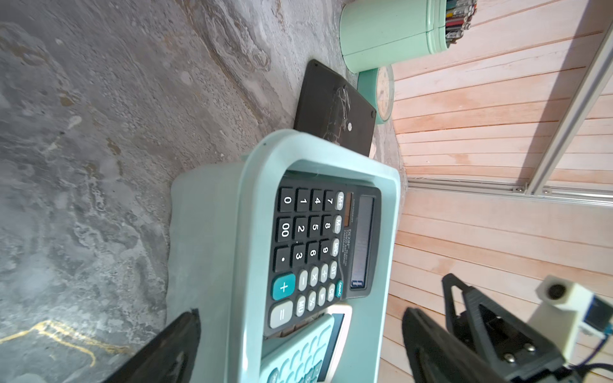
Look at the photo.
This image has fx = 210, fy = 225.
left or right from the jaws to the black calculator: Right.
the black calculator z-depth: 19.4cm.
